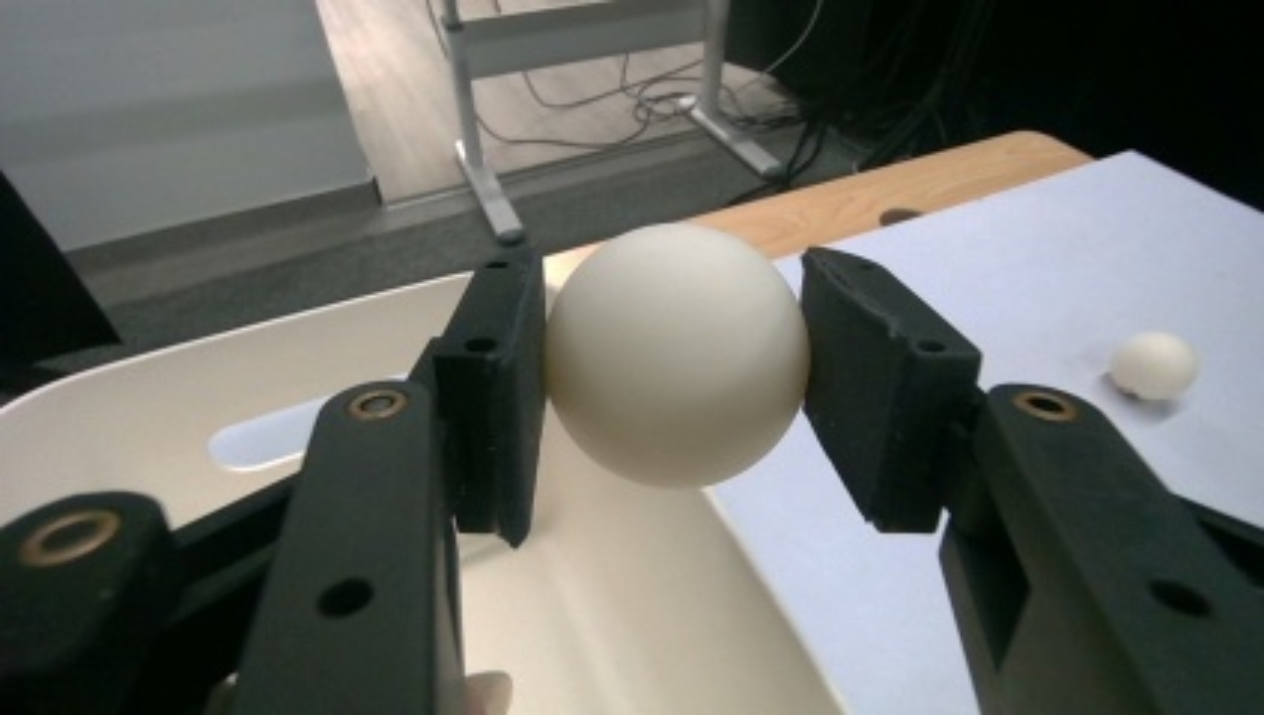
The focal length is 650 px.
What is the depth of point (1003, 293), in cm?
45.6
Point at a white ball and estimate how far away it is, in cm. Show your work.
Location: (678, 356)
Endpoints: (550, 356), (809, 356)
Apparent size = 809 - 550 = 259 px
Actual size ≈ 4.4 cm
Distance from the camera = focal length * actual size / apparent size = 650 * 4.4 / 259 = 11.0 cm
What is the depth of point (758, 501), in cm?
33.1
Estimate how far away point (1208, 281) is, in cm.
47.0
